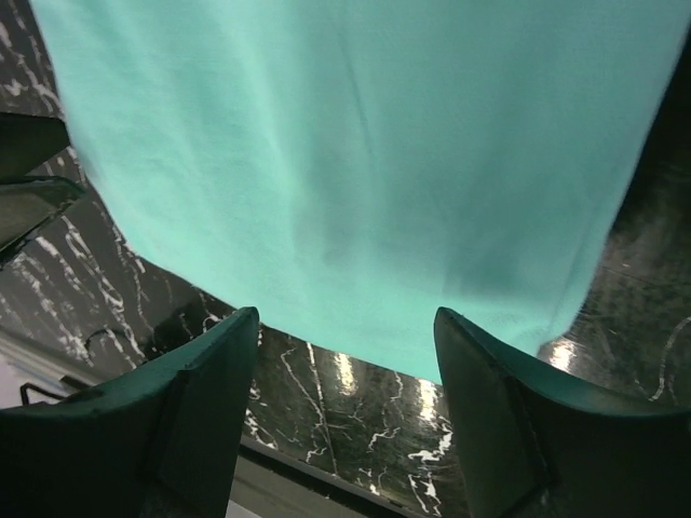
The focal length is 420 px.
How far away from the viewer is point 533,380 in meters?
0.084

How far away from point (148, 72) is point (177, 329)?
0.706 ft

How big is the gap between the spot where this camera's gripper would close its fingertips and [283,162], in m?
0.065

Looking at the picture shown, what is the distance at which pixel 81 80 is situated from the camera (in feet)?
0.602

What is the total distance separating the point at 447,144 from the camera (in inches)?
5.41

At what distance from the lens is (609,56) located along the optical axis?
0.112 meters

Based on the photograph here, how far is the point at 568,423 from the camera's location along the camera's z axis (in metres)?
0.061

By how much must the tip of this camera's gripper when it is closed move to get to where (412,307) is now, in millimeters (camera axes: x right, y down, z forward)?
(29, -1, 31)

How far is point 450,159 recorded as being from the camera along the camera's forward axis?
5.51 inches

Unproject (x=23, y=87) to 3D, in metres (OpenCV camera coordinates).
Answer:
(-0.201, -0.108, 0.258)

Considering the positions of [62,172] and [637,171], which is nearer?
[637,171]

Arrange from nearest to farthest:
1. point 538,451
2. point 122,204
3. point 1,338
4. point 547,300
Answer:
point 538,451
point 547,300
point 122,204
point 1,338

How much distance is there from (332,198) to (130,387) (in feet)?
0.339

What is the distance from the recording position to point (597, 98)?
4.66 inches

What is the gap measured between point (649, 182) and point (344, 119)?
99 mm

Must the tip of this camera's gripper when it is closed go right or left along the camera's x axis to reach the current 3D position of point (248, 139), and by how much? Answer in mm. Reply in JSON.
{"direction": "left", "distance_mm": 38}

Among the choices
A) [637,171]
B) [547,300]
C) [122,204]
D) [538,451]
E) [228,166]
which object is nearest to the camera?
[538,451]

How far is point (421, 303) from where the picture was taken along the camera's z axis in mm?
177

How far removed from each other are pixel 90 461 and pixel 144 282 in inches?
11.39

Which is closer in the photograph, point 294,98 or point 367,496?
point 294,98

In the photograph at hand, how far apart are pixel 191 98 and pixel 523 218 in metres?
0.136

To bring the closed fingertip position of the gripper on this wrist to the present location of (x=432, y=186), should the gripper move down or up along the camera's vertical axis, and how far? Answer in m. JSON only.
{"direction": "up", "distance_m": 0.046}

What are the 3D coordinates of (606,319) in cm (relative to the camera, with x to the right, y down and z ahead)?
(9.9, 2.2, 16.1)

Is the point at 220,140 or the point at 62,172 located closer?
the point at 220,140

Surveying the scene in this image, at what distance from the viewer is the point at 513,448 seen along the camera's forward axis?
0.268 ft

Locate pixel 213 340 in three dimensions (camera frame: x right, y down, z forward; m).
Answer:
(-0.037, 0.021, 0.113)

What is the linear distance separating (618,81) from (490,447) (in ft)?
0.337
